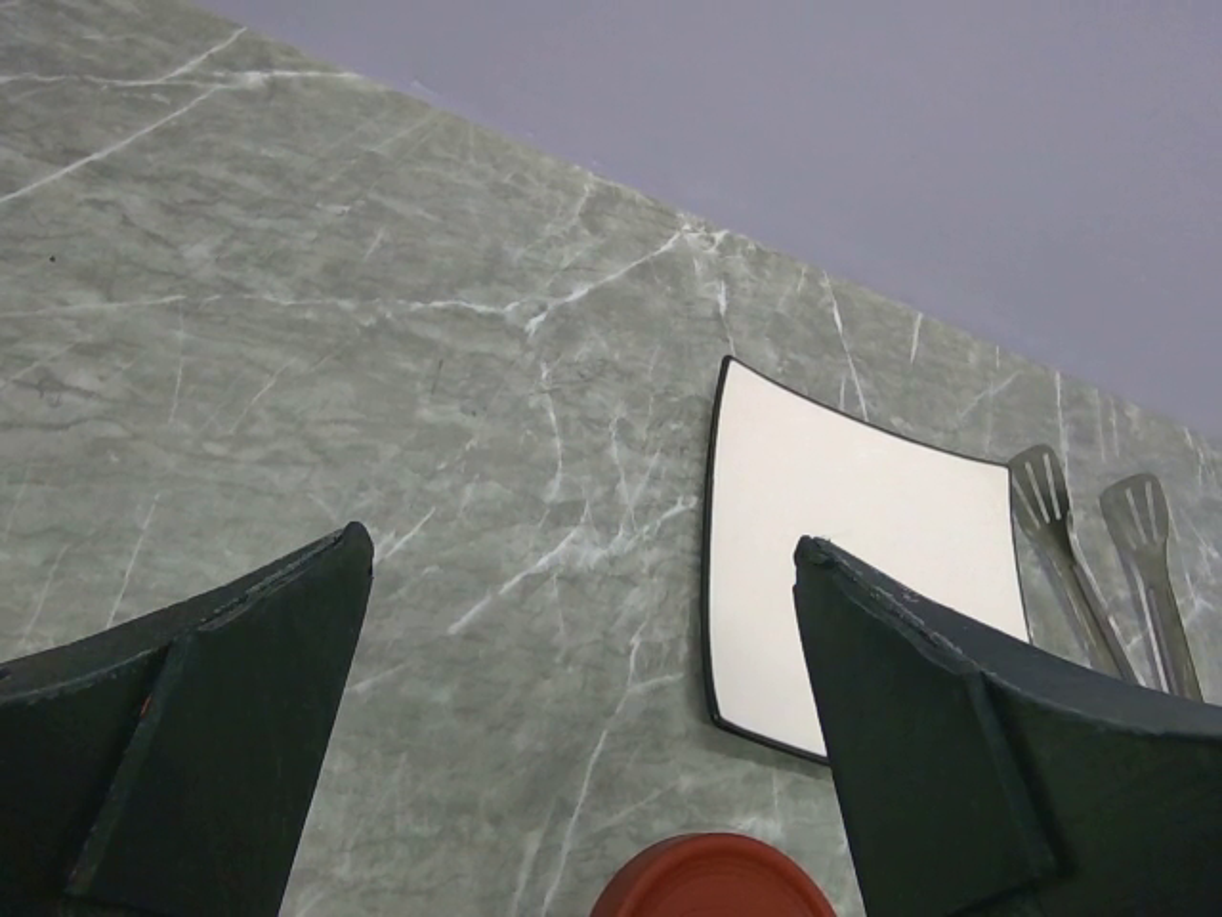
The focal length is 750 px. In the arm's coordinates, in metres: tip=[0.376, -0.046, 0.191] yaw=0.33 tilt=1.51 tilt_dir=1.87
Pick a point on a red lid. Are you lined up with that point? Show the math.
Red lid: pixel (694, 874)
Where the gripper would land if it went straight down: (403, 757)
Gap right in the image ≈ 0.114 m
Gap up in the image ≈ -0.034 m
Image right, in the arm's axes = (cos(yaw), sin(yaw)) = (cos(0.33), sin(0.33)) = (0.946, 0.324)
Image up, in the arm's axes = (-sin(yaw), cos(yaw)) = (-0.324, 0.946)
Move = gap right × image right + gap up × image up = 0.114 × (0.946, 0.324) + (-0.034) × (-0.324, 0.946) = (0.119, 0.005) m
Goal = tip + move = (0.376, -0.046) + (0.119, 0.005) = (0.495, -0.041) m
Distance to move = √(0.119² + 0.005²) = 0.119 m
Lined up (within 0.02 m)? 0.119 ≥ 0.02, so no
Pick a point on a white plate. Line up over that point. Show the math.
White plate: pixel (799, 469)
Where the gripper would land if it went straight down: (403, 757)
Gap right in the image ≈ 0.187 m
Gap up in the image ≈ 0.170 m
Image right, in the arm's axes = (cos(yaw), sin(yaw)) = (cos(0.33), sin(0.33)) = (0.946, 0.324)
Image up, in the arm's axes = (-sin(yaw), cos(yaw)) = (-0.324, 0.946)
Move = gap right × image right + gap up × image up = 0.187 × (0.946, 0.324) + 0.170 × (-0.324, 0.946) = (0.122, 0.221) m
Goal = tip + move = (0.376, -0.046) + (0.122, 0.221) = (0.498, 0.175) m
Distance to move = √(0.122² + 0.221²) = 0.252 m
Lined up to begin with (within 0.02 m)? 0.252 ≥ 0.02, so no
